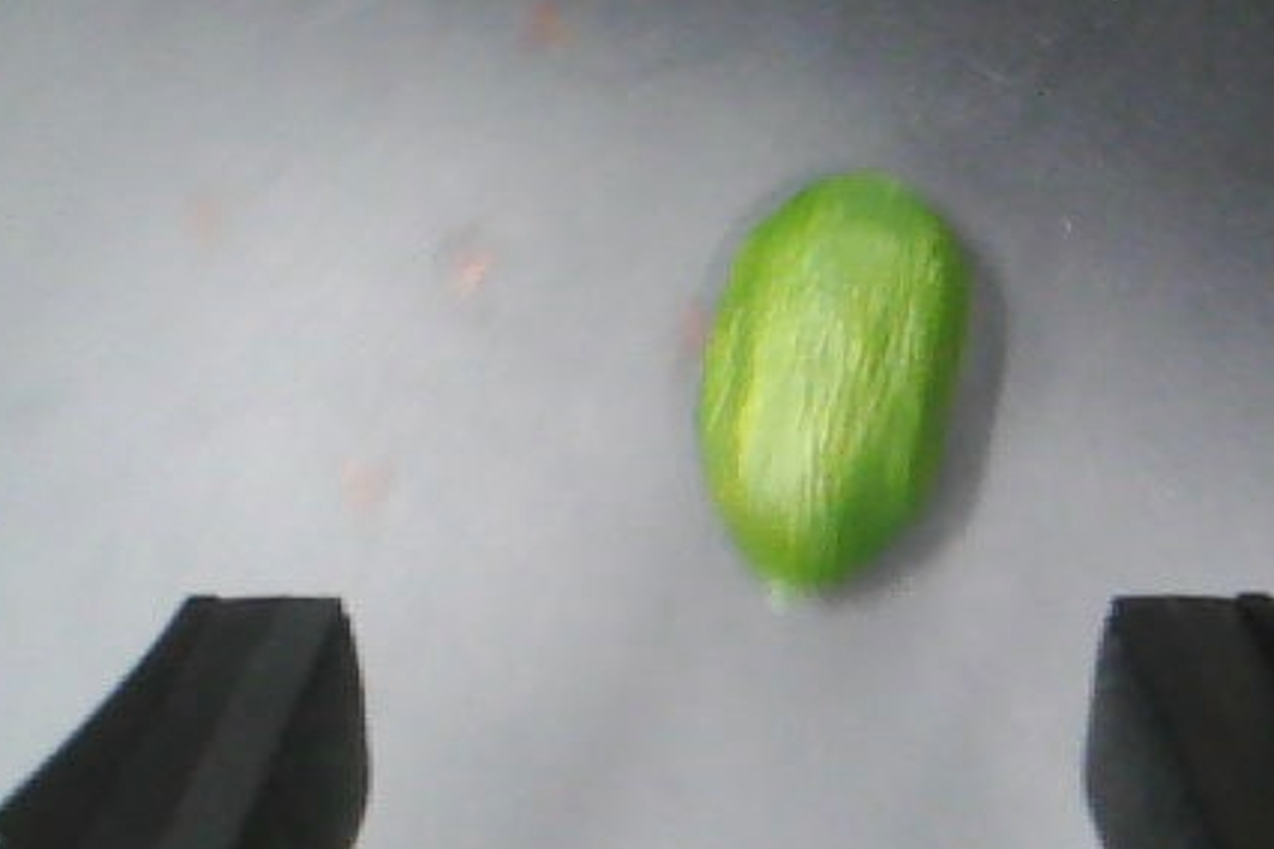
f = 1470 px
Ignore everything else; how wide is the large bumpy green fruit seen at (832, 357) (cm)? 5 cm.
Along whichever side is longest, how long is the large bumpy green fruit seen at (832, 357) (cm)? 9 cm.
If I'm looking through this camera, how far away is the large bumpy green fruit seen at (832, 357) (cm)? 29 cm.
